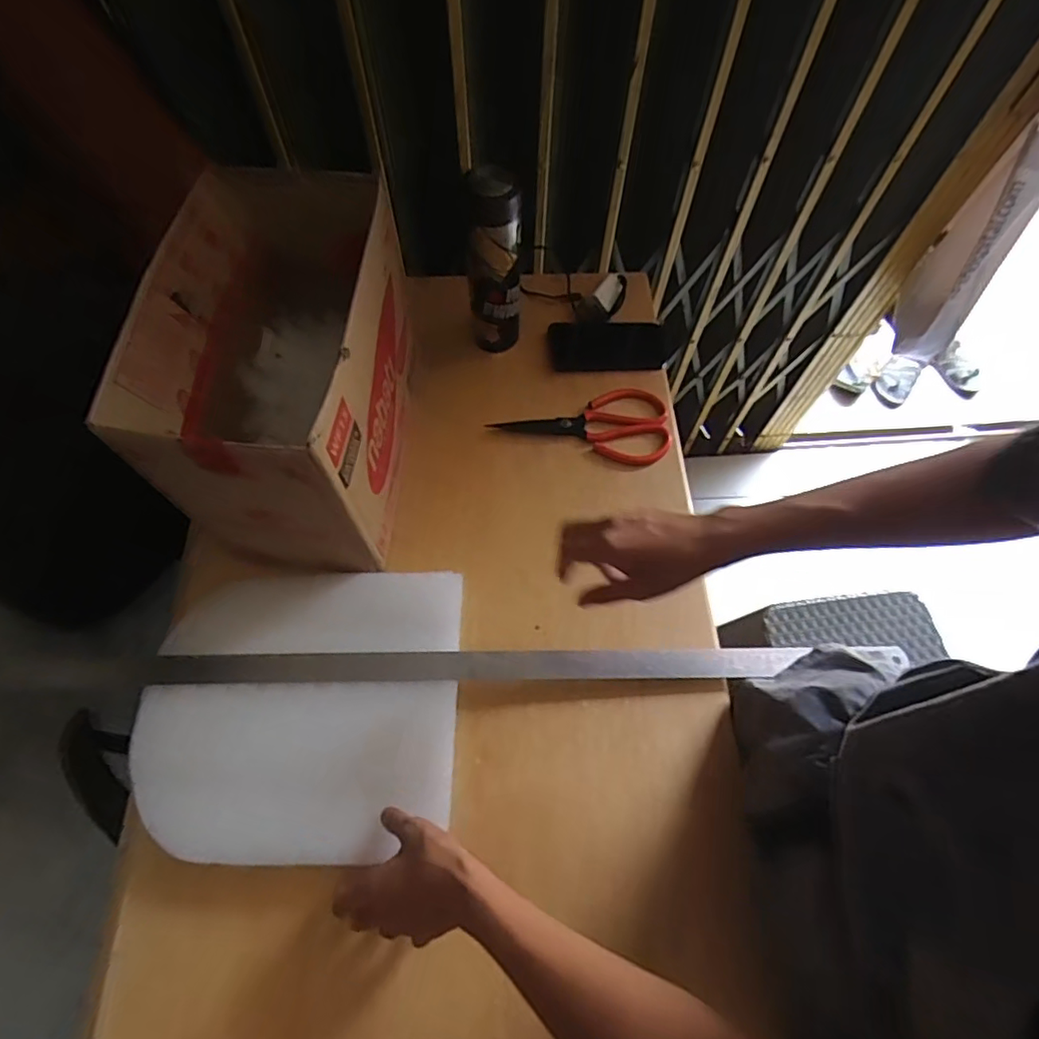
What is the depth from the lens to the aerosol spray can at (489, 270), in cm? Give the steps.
Opposite edges: (492, 166), (498, 353)
True span parallel to the image plane: about 22.7 cm
Span in pixels = sqrt((498 - 492)^2 + (353 - 166)^2) = 187 px
Focal length: about 580 px
Depth = focal length * true span / span in pixels = 580 * 22.7 / 187 = 70.4 cm
